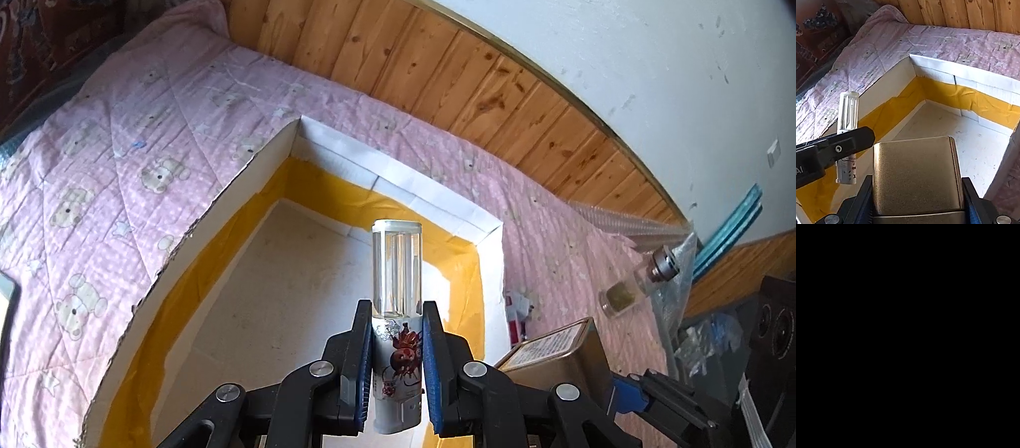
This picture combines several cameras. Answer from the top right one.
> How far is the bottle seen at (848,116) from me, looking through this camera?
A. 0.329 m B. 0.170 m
B
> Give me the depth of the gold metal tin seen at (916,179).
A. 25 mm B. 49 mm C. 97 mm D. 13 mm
C
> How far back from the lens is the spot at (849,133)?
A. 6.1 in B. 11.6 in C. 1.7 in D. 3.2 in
A
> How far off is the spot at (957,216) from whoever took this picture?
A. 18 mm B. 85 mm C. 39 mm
B
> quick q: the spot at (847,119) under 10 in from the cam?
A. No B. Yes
B
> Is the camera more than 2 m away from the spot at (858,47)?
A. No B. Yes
A
